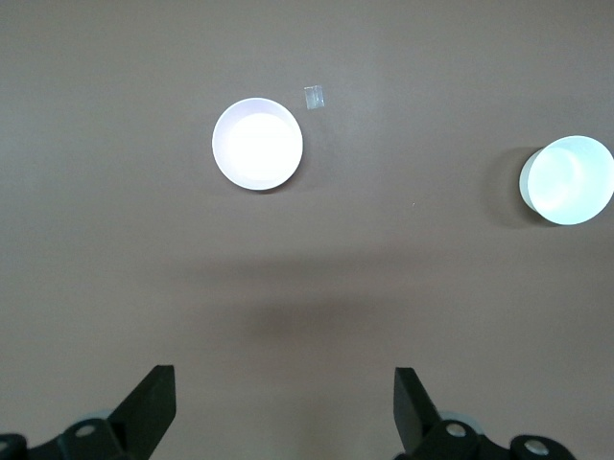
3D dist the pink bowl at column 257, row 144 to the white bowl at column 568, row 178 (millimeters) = 447
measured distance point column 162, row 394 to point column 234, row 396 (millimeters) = 506
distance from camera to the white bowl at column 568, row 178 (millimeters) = 528
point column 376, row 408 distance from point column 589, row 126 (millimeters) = 526
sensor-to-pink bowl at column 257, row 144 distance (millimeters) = 523
